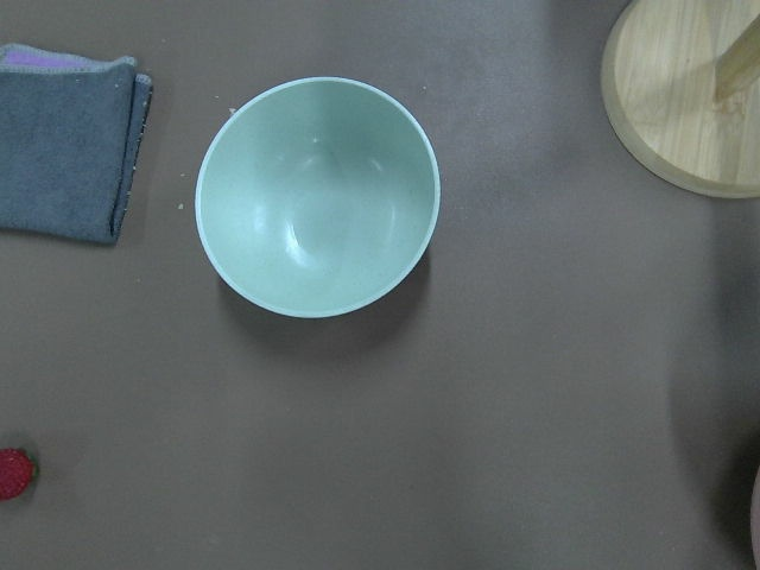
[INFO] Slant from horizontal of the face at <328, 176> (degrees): 13
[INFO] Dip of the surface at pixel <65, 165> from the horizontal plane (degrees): 3
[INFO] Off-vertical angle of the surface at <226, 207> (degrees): 28
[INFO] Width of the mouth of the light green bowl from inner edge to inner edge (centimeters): 12.6
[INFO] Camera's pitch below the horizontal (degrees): 80
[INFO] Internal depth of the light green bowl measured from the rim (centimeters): 5.1
